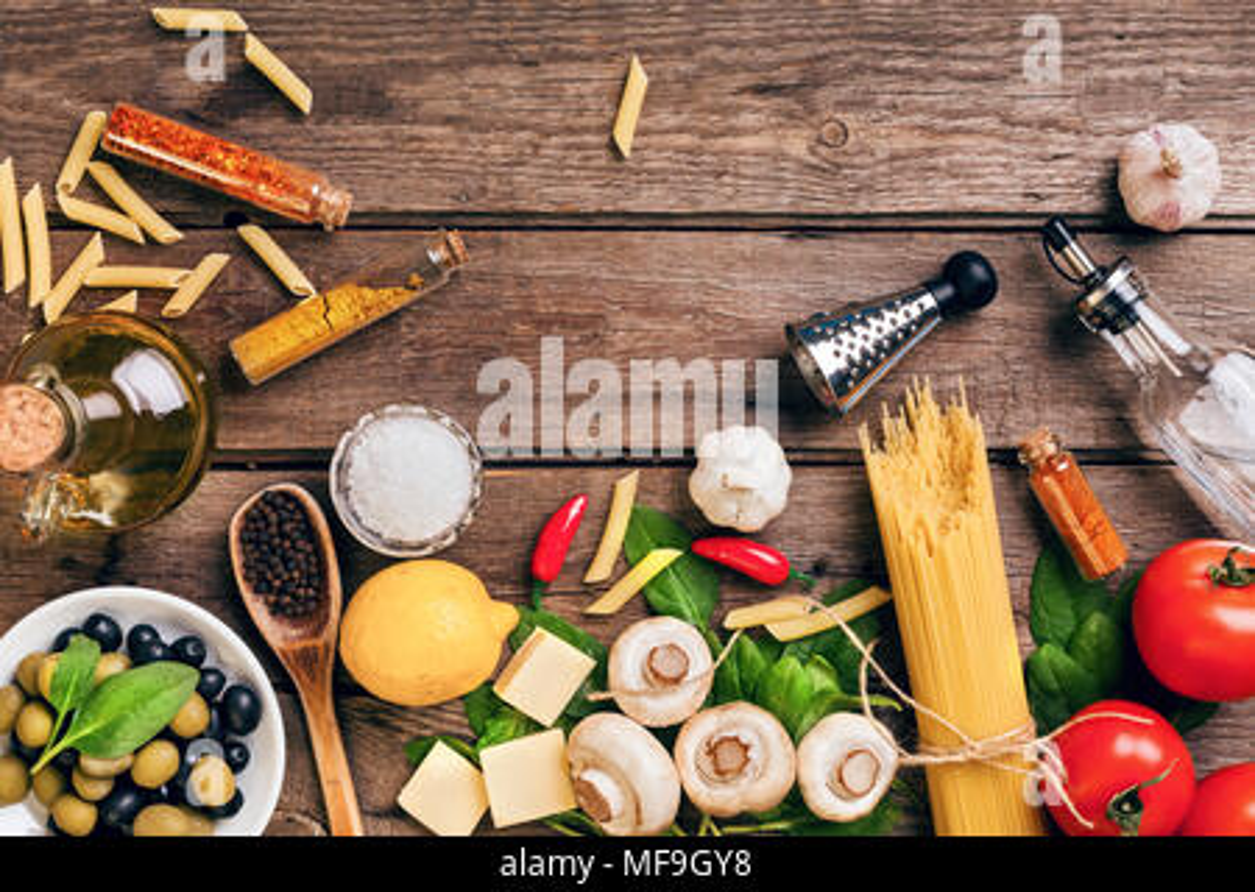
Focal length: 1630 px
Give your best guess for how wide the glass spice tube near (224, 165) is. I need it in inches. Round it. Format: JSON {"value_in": 1}
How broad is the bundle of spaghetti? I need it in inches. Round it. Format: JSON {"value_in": 2}
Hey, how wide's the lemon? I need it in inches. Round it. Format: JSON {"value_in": 3}
